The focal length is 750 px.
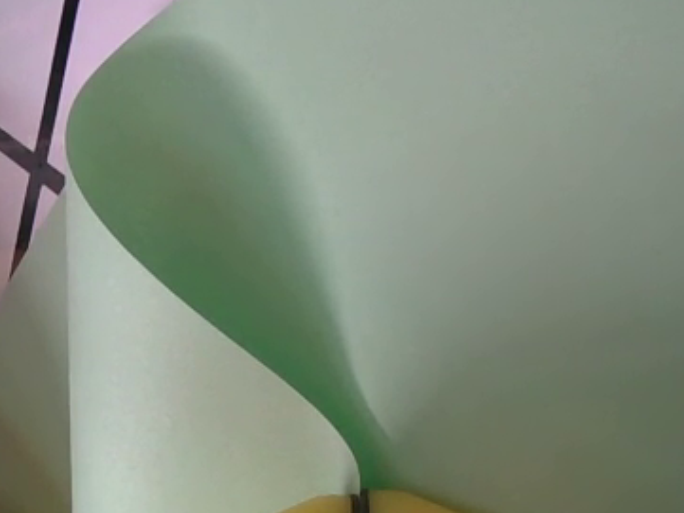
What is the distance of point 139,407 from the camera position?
0.10 m

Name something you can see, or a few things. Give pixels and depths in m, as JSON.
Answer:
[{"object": "paper", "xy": [594, 176], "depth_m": 0.075}]

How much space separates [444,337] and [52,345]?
0.08 meters

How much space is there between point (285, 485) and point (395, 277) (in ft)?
0.10

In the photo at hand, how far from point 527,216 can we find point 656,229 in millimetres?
13

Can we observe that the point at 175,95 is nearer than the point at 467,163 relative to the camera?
No

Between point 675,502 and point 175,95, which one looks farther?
point 175,95

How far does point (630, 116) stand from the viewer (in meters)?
0.07

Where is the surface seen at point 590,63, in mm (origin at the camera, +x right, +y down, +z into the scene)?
(25, -19, 74)

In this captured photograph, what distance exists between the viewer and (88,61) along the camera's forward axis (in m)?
0.12

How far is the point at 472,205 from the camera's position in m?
0.08

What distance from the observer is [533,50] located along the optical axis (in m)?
0.08

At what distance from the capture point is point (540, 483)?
0.08m

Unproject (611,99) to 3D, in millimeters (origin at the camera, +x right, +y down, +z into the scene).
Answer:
(27, -15, 73)

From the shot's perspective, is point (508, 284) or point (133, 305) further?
point (133, 305)

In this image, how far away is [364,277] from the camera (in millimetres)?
93

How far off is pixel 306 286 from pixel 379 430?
20mm

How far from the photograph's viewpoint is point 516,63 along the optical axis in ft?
0.26
